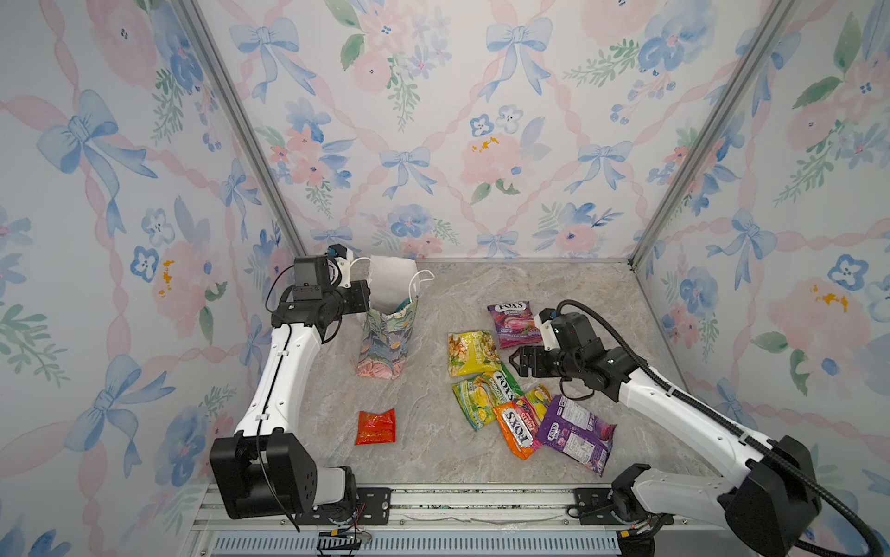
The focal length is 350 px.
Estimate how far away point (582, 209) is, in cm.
111.7
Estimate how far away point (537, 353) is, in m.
0.725
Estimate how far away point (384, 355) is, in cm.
89.5
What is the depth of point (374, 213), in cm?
112.8
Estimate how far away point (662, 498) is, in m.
0.591
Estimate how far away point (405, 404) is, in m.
0.905
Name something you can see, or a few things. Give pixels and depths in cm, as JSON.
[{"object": "orange Fox's candy bag", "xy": [521, 429], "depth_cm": 83.9}, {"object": "purple candy bag back side", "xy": [567, 428], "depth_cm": 82.8}, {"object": "small red snack packet", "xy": [372, 429], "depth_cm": 84.4}, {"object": "yellow candy bag", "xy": [470, 352], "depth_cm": 96.9}, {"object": "green lemon candy bag", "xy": [478, 398], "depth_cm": 88.2}]
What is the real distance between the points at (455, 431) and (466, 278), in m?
0.514
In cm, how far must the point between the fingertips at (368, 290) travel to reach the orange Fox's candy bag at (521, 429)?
49.7
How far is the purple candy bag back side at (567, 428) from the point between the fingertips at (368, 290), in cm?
57.7
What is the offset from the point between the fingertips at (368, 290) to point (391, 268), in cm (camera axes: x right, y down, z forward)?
4.2, -5.9, 7.2
